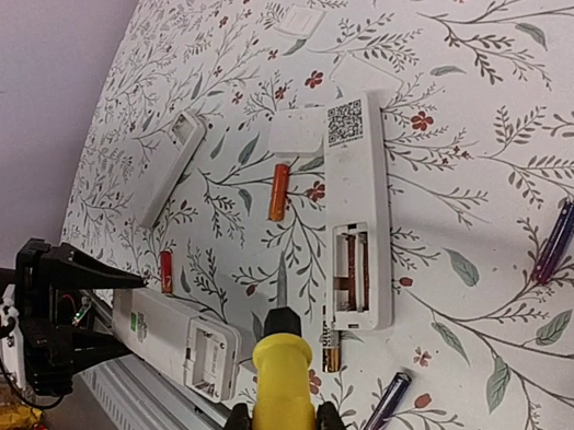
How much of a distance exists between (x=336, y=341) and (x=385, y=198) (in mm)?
93

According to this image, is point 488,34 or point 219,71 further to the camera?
point 219,71

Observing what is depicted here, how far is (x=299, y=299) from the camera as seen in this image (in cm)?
25.4

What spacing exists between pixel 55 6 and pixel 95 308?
2.041ft

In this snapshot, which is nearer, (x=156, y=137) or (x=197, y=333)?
(x=197, y=333)

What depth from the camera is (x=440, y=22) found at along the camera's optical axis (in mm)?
223

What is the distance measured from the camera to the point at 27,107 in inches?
23.61

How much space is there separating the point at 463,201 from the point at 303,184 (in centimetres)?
11.8

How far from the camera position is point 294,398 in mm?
87

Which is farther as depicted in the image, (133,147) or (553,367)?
(133,147)

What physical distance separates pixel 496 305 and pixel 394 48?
18.5 cm

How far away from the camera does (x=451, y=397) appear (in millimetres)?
173

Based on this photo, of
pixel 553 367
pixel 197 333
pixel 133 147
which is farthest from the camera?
pixel 133 147

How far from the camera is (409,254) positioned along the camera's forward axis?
0.688ft

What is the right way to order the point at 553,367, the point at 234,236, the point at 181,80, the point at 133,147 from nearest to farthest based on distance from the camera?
the point at 553,367, the point at 234,236, the point at 181,80, the point at 133,147

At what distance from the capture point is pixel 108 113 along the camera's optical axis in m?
0.598

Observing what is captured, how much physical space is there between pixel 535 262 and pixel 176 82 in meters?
0.431

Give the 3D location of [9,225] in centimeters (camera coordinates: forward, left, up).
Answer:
(60.3, 55.2, -1.8)

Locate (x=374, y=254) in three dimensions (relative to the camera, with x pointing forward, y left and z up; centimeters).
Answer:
(20.4, -4.8, -2.2)

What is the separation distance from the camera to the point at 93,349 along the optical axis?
0.830 feet

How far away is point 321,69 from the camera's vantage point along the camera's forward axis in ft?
0.938

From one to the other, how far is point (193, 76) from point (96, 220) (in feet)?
0.890

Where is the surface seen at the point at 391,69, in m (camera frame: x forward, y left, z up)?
(0.243, -0.073, 0.102)
